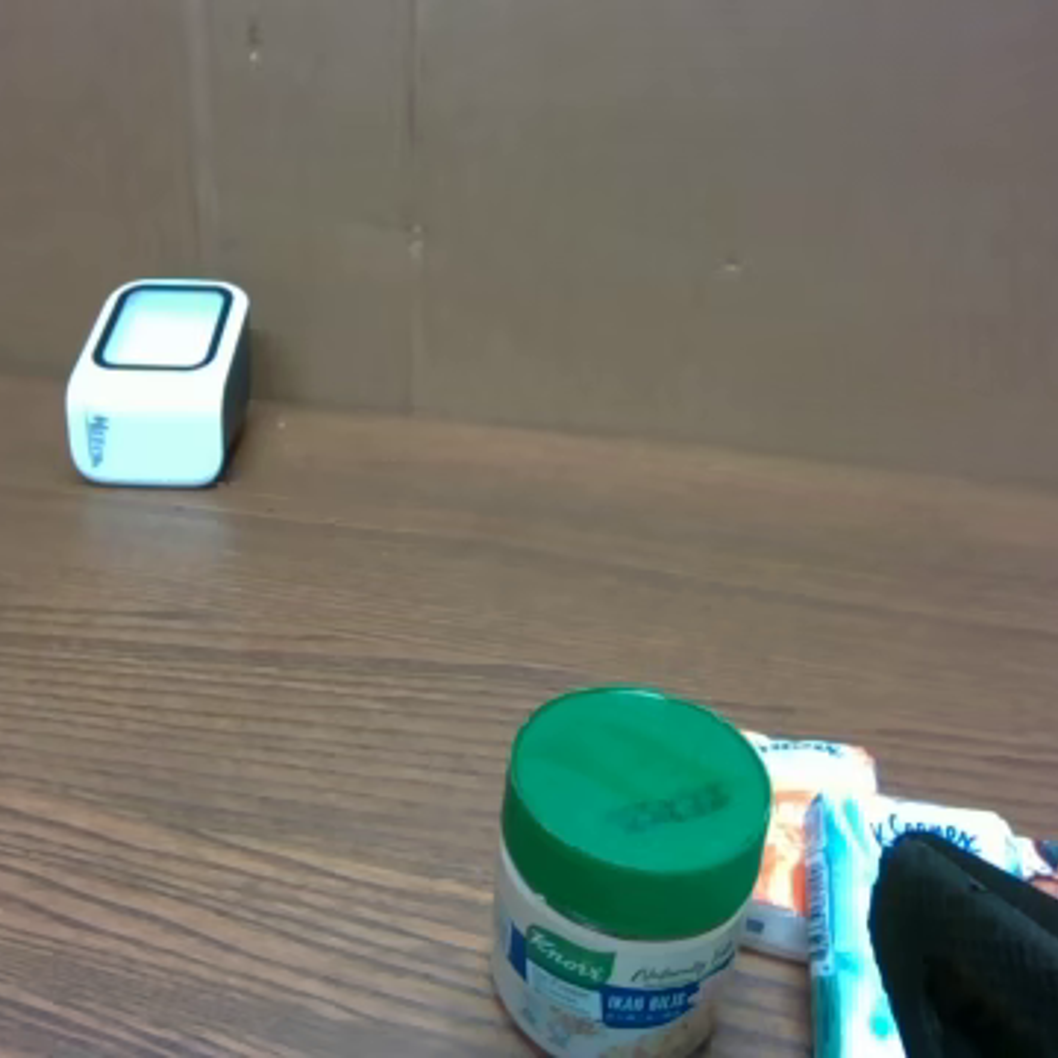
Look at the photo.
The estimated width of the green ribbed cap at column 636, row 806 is 0.060 m.
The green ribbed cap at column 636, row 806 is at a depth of 0.227 m.
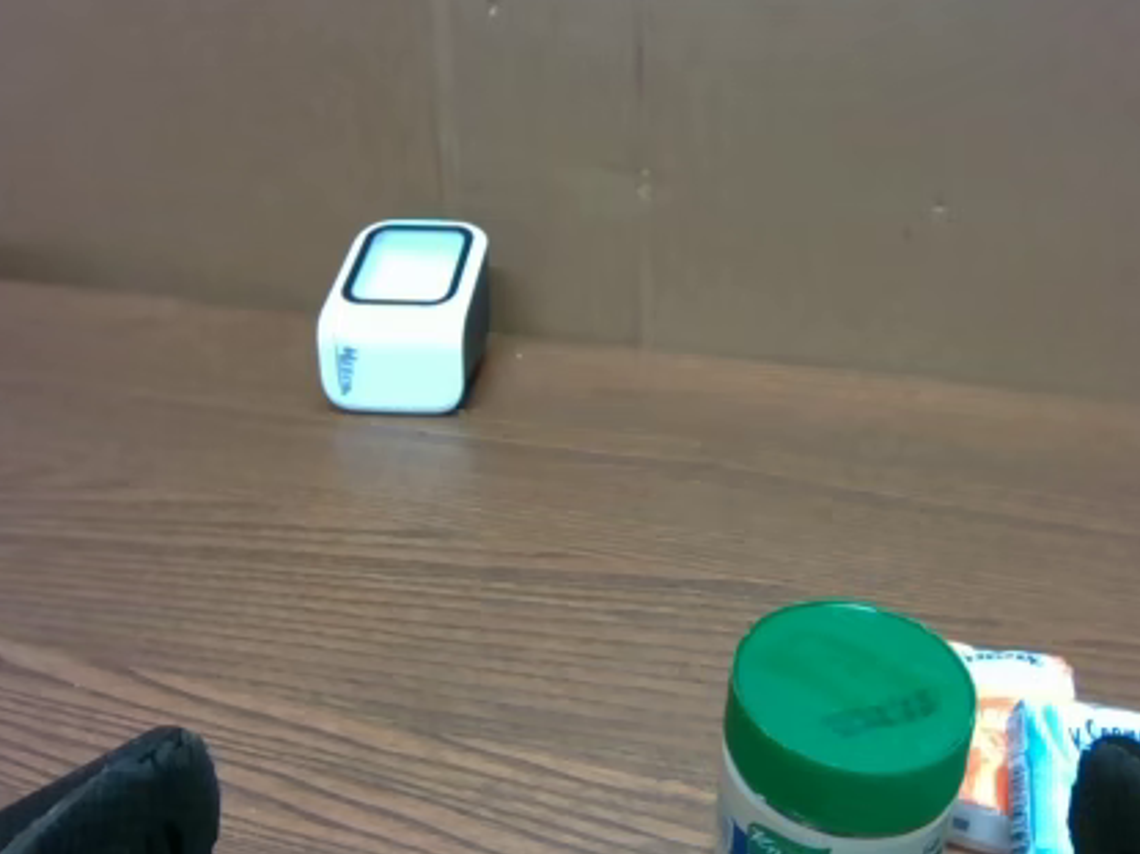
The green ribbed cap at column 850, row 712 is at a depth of 0.227 m.
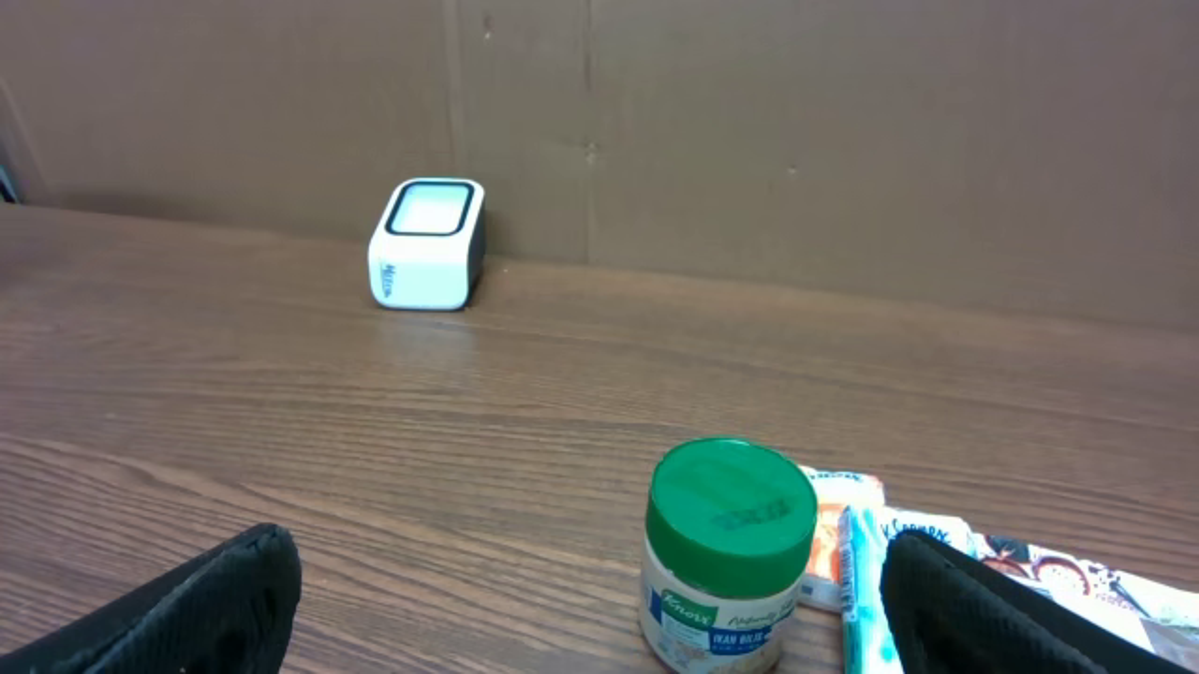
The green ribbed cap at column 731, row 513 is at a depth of 0.227 m.
